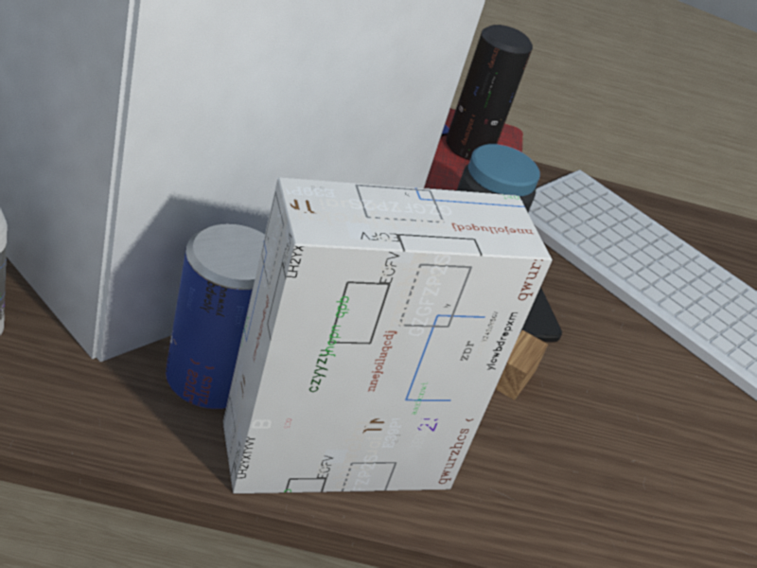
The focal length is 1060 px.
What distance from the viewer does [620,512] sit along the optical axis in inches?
30.44

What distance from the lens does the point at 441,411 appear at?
2.264 ft

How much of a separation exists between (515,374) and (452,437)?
0.434ft

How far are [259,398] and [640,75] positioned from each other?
3110mm

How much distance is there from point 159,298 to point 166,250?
4.5 cm

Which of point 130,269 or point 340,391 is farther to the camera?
point 130,269

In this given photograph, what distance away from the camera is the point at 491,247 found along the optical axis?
2.012 feet

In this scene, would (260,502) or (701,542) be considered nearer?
(260,502)

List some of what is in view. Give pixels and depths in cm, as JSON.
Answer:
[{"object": "block", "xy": [520, 364], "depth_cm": 82.6}, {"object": "box", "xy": [376, 335], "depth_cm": 63.0}]

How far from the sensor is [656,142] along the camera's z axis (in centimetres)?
316.4

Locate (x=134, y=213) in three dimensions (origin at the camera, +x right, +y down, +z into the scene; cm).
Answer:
(-15.9, -4.6, 69.1)

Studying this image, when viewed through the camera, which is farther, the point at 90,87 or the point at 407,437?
the point at 407,437

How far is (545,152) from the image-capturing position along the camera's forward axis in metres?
2.95

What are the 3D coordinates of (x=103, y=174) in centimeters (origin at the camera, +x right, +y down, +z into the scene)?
(-17.4, -6.9, 67.0)

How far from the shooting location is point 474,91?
3.469ft

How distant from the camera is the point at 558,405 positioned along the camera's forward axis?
0.85 meters

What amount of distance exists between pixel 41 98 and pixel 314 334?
0.26 meters

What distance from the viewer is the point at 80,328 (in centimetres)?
76.1
